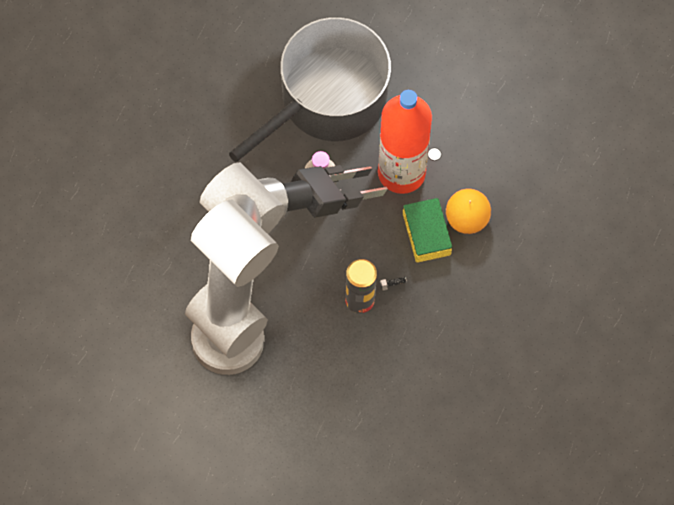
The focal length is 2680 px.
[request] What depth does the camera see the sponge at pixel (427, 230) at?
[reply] The sponge at pixel (427, 230) sits 4.83 metres from the camera.
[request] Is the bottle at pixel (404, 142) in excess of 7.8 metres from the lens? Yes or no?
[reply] no
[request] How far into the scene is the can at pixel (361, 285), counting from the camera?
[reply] Along the camera's viewing axis, the can at pixel (361, 285) is 4.68 metres out.
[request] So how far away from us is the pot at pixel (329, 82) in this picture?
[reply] Judging by eye, the pot at pixel (329, 82) is 4.98 metres from the camera.
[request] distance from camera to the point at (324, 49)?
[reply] Looking through the camera, the point at (324, 49) is about 5.00 metres away.
